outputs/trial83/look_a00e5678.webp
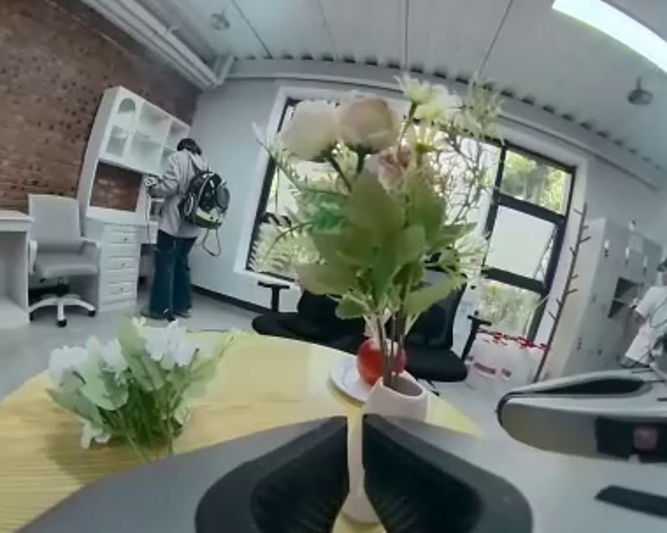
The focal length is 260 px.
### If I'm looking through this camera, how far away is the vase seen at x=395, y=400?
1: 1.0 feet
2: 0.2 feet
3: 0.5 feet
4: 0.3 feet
3

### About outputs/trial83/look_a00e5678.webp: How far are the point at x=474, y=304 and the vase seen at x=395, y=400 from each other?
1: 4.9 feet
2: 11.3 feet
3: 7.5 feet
3

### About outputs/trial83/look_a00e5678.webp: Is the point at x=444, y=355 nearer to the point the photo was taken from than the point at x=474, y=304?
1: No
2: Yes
2

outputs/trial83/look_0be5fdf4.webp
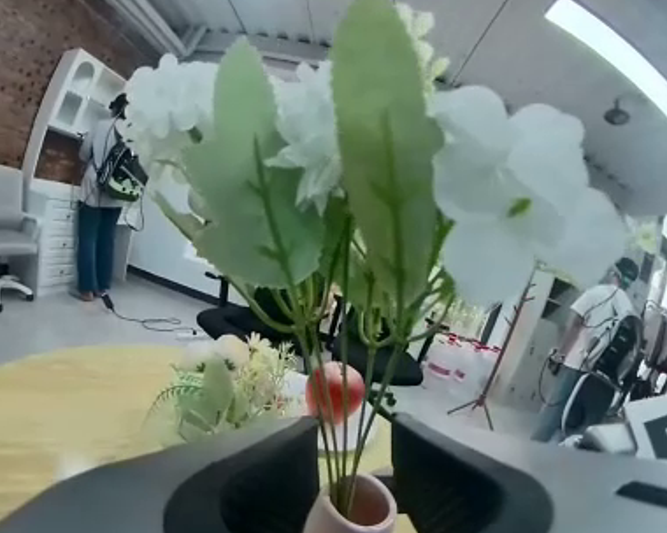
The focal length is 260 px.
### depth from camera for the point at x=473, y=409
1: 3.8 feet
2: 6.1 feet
2

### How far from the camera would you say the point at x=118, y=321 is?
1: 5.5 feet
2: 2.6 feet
1

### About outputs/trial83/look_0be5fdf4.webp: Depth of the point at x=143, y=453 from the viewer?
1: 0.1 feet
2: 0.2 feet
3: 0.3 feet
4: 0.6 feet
4

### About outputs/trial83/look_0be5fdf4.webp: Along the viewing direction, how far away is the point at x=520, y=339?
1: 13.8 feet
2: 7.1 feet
2

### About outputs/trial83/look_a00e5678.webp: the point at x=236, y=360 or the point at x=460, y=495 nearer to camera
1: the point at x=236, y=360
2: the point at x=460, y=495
2

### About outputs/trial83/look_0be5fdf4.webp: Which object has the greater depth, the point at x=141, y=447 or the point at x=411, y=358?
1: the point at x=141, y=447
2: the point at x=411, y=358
2

